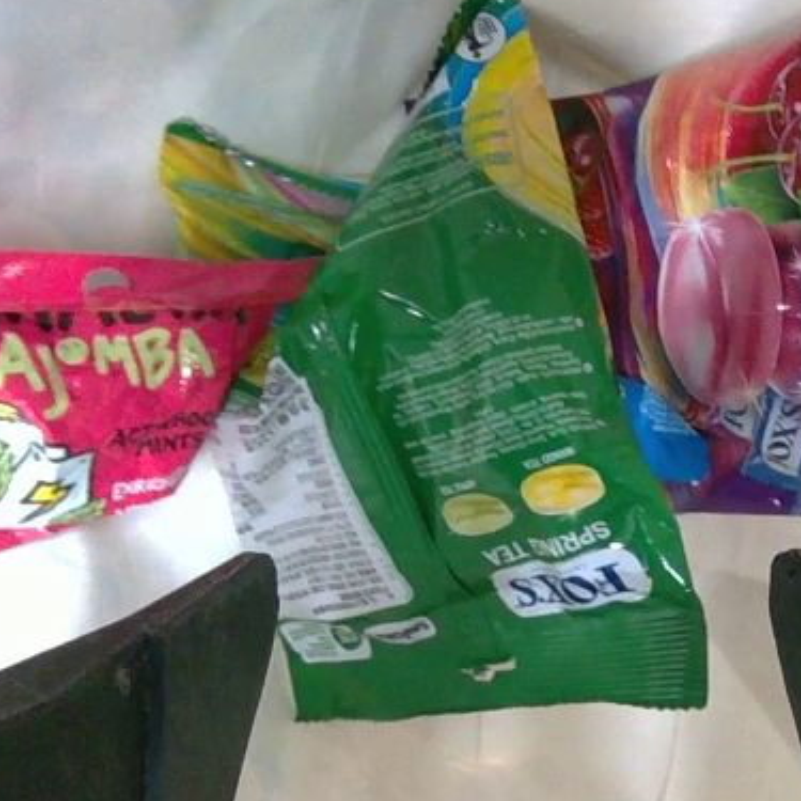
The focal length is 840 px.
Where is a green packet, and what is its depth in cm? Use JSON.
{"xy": [438, 475], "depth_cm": 20.2}
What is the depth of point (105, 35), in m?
0.191
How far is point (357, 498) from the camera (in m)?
0.213
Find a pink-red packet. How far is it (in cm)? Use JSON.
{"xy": [82, 368], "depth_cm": 18.3}
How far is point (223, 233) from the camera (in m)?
0.204
